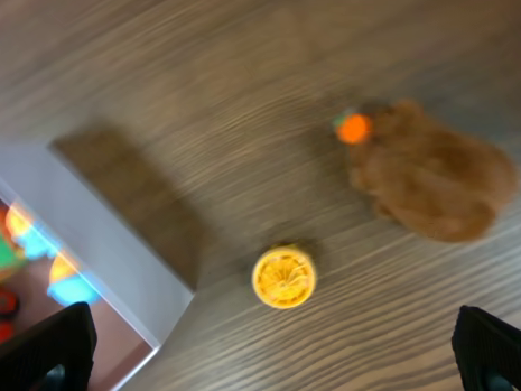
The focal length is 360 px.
Query: Tell me how far the end effector's fingertips are from the yellow disc seen at (284, 272). (Unit: millimeters) A rough figure will do.
Result: ~208 mm.
